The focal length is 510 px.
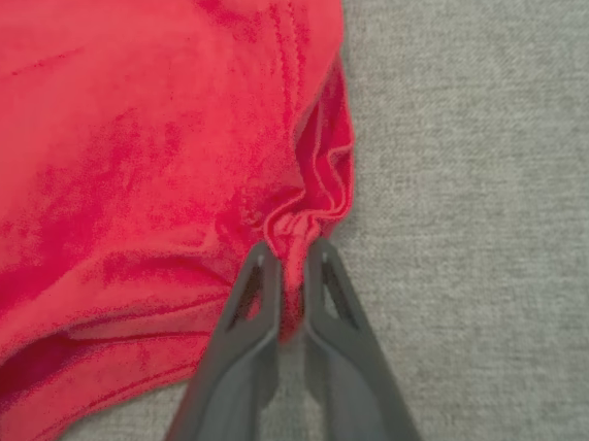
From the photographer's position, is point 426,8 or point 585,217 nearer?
point 585,217

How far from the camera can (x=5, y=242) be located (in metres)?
0.107

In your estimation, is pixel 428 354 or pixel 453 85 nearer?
pixel 428 354

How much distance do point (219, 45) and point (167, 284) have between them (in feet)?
0.207

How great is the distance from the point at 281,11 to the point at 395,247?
6.5cm

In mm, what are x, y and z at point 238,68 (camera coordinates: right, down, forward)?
(-14, -38, 125)

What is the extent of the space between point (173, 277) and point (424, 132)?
0.066m

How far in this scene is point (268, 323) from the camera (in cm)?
8.0

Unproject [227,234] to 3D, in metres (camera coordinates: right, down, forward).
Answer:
(-0.014, 0.003, 0.109)

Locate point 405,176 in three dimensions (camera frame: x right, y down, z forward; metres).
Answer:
(0.025, -0.010, 0.117)

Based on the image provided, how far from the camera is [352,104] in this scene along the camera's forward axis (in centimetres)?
12.7

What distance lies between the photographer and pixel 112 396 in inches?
4.09

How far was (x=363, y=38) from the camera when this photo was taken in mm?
134

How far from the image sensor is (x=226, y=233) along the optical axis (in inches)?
4.28

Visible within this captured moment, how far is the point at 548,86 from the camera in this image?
0.401 feet

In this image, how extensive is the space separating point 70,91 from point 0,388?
69 millimetres

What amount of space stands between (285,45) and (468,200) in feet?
0.185

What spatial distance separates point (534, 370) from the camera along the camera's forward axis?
10.0cm

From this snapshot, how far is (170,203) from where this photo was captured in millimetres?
114

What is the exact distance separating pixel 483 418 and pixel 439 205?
0.044 m
